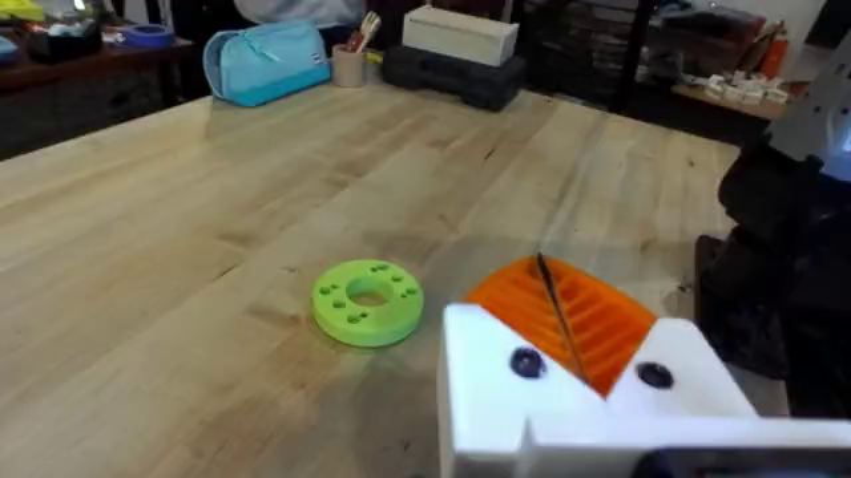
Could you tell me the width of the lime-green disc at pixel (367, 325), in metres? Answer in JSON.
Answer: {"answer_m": 0.089}
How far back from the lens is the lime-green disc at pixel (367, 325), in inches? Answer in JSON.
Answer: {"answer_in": 14.6}
